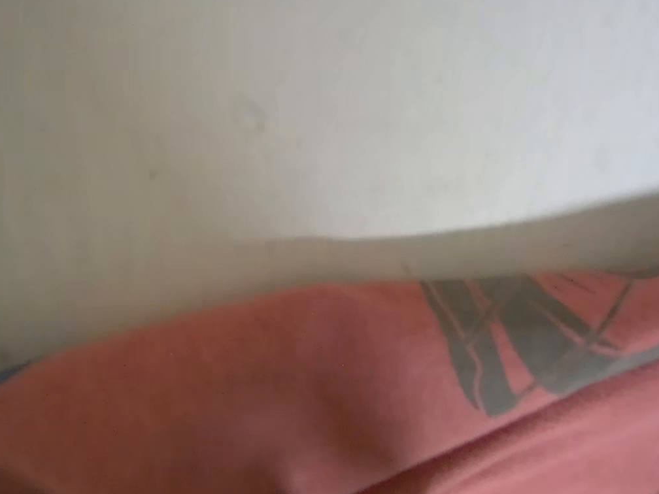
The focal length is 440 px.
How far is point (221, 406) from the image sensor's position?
0.251 ft

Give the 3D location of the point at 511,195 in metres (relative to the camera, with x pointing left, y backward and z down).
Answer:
(-0.034, -0.080, -0.009)

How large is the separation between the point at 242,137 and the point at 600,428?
0.377 feet

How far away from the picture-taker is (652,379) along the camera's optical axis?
10.8cm

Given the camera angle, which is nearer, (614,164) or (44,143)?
(44,143)

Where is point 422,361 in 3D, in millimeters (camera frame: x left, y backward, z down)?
(-18, -82, 21)

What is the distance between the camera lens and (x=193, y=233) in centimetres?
6.9

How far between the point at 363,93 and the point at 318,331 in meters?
0.037

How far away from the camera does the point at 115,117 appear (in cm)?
6.1

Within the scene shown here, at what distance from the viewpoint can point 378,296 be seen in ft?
0.255

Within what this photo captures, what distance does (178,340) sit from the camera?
0.072 m

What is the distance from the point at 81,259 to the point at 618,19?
0.299 feet

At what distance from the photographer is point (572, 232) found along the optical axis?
0.088 meters

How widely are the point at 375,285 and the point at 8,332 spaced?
57 millimetres

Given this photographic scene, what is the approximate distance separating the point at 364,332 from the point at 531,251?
3.9 centimetres

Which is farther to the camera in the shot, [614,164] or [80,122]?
[614,164]

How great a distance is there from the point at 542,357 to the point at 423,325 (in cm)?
3.0

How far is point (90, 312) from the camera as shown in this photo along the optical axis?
0.069 m

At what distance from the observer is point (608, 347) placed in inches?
3.59

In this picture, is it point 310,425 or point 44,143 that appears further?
point 310,425

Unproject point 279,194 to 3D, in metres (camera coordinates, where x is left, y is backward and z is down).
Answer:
(0.008, -0.070, -0.007)
